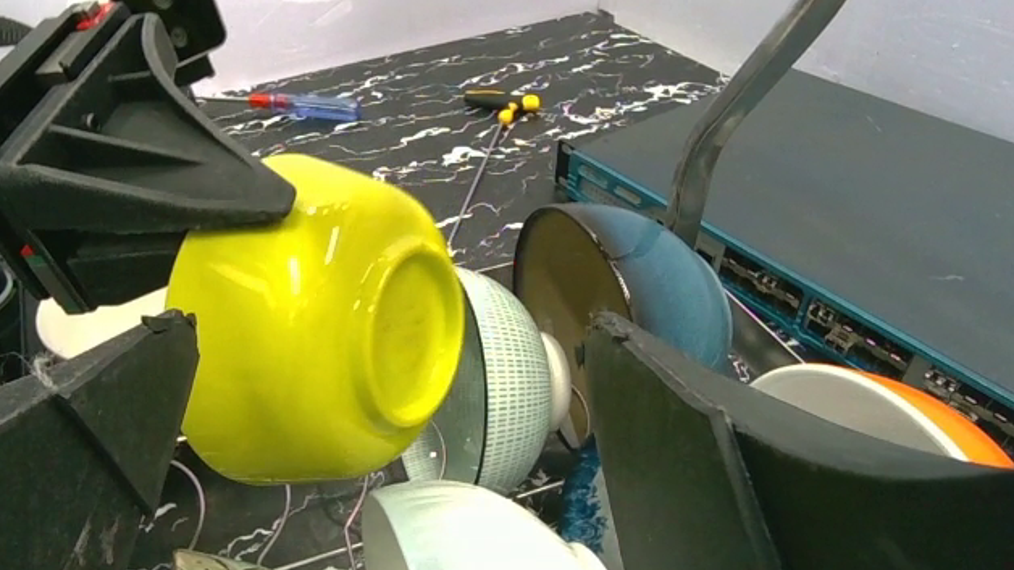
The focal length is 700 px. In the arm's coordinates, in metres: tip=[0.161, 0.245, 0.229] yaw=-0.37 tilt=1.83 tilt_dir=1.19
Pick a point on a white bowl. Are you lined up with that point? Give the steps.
White bowl: at (464, 556)
Where the gripper would land if it went straight down: (406, 536)
Gap right in the image ≈ 0.016 m
Gap up in the image ≈ -0.007 m
Image right, in the arm's axes = (cos(yaw), sin(yaw)) = (cos(-0.37), sin(-0.37)) = (0.932, -0.362)
Image up, in the arm's axes = (-sin(yaw), cos(yaw)) = (0.362, 0.932)
Move = gap right × image right + gap up × image up = 0.016 × (0.932, -0.362) + (-0.007) × (0.362, 0.932) = (0.012, -0.012) m
Target = tip + move = (0.161, 0.245) + (0.012, -0.012) = (0.173, 0.233) m
Distance to move = √(0.012² + (-0.012)²) = 0.017 m
Lined up (within 0.02 m)? 0.017 < 0.02, so yes
